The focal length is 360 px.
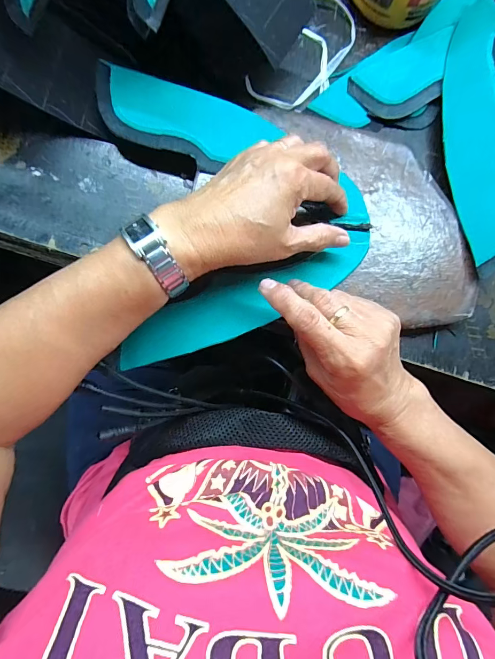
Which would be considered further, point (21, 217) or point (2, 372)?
point (21, 217)

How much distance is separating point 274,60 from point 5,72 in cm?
20.7

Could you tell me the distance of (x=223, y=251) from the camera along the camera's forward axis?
240mm

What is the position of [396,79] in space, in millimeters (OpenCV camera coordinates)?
(145, -244, 348)

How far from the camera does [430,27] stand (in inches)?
13.77

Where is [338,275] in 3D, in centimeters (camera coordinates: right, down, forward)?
(7.9, -4.7, 31.2)

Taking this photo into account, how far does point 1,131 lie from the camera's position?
1.002 feet

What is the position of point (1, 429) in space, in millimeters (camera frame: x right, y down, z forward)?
(-156, 63, 227)

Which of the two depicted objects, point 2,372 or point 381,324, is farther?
point 381,324

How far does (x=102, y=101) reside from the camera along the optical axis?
11.82 inches

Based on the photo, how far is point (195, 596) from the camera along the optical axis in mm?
173

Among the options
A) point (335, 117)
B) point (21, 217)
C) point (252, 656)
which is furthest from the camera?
point (335, 117)

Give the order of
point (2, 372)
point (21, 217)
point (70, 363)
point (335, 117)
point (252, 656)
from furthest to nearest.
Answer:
1. point (335, 117)
2. point (21, 217)
3. point (70, 363)
4. point (2, 372)
5. point (252, 656)

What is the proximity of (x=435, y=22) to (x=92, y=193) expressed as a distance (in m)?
0.37

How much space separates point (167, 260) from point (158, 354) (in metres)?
0.10

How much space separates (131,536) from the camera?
0.655ft

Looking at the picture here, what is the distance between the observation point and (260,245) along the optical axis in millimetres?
248

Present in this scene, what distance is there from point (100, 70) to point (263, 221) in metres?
0.21

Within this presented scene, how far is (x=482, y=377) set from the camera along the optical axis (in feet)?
1.13

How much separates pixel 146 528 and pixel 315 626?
3.96 inches

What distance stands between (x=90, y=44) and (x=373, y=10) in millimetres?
265

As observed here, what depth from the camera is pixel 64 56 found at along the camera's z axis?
286mm

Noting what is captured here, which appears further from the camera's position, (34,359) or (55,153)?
(55,153)
